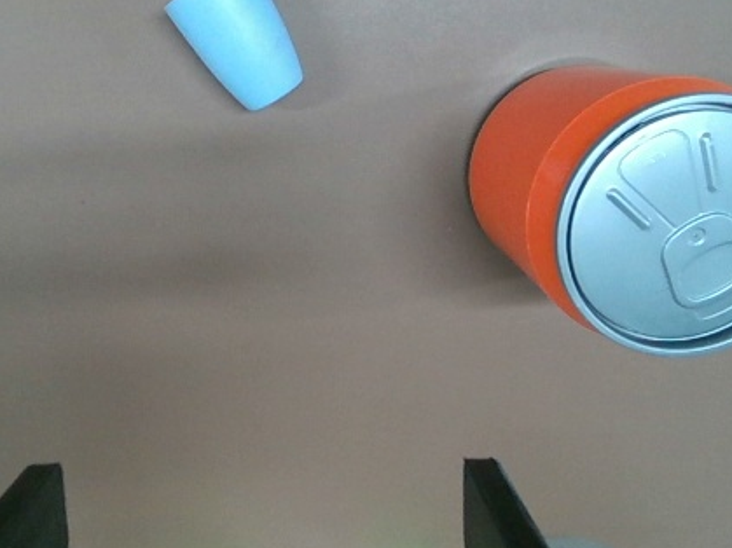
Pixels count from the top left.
<question>Please say if the grey pull-tab lid near (696, 217) is on the left or right of the tool.</question>
<answer>Right.</answer>
<question>in the cam frame, jaws up or down toward the grey pull-tab lid near (696, 217)</question>
<answer>Up.</answer>
<question>Estimate depth: the grey pull-tab lid near (696, 217). (in millimeters)</question>
<answer>Approximately 404 mm.</answer>
